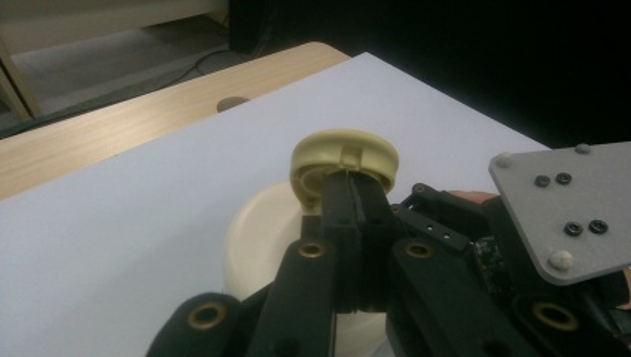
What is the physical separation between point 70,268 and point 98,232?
3.0cm

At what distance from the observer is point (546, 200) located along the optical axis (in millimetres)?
110

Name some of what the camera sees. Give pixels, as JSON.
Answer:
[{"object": "yellowish round cap", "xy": [343, 165]}]

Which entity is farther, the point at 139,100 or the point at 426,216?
the point at 139,100

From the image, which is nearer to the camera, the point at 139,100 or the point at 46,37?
the point at 139,100

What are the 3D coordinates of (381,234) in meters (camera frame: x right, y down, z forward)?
(0.016, 0.013, 0.078)

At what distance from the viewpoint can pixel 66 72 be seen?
4.700 ft

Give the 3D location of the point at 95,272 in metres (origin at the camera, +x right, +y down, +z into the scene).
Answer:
(-0.149, 0.064, 0.217)

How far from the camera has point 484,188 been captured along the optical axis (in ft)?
1.127

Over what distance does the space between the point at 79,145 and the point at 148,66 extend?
4.809 ft

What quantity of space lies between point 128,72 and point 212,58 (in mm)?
407

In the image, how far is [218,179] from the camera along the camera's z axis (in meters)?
0.290

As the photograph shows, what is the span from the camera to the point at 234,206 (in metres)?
0.273

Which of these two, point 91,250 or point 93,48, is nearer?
point 91,250

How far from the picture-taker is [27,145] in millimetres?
311

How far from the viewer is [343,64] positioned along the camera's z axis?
1.575 feet

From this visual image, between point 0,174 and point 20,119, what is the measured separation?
4.106 ft

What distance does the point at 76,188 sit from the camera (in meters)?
0.260
